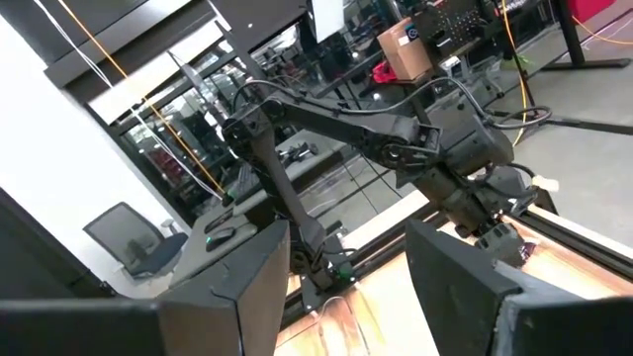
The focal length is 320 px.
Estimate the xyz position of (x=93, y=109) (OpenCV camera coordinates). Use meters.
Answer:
(-2.383, -0.709, 3.291)

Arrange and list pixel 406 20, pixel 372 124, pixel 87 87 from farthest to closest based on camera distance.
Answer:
pixel 87 87 → pixel 406 20 → pixel 372 124

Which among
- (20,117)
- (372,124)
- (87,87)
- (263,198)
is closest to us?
(372,124)

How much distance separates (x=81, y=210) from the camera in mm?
3051

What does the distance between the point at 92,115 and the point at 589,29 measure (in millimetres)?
5010

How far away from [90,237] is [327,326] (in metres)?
3.301

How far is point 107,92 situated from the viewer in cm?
324.7

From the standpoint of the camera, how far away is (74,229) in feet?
9.740

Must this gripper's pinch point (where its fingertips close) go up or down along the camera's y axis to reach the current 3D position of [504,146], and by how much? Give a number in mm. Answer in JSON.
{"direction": "up", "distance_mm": 57}

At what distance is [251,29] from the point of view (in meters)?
3.152

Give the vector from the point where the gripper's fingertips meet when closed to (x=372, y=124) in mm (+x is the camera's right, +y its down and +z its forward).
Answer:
(58, -93, 336)

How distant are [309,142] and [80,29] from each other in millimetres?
3127

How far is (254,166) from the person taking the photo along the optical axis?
540 mm

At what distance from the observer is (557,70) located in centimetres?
283.0

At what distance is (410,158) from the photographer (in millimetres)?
428

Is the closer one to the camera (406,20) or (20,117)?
(406,20)

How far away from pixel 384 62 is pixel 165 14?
2.152 m

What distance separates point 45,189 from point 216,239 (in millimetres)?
2796

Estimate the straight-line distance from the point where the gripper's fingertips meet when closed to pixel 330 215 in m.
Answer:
2.930

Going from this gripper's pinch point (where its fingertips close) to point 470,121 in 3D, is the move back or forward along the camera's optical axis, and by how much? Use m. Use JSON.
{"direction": "forward", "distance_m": 0.293}

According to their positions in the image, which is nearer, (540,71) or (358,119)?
(358,119)

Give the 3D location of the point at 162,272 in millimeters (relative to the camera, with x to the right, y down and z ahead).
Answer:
(-1547, 914, 3070)

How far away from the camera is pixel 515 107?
8.788ft

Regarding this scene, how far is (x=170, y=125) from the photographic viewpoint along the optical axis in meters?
3.440

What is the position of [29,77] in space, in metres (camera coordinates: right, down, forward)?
(-2.798, -0.950, 3.018)

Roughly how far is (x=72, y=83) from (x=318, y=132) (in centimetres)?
378.9
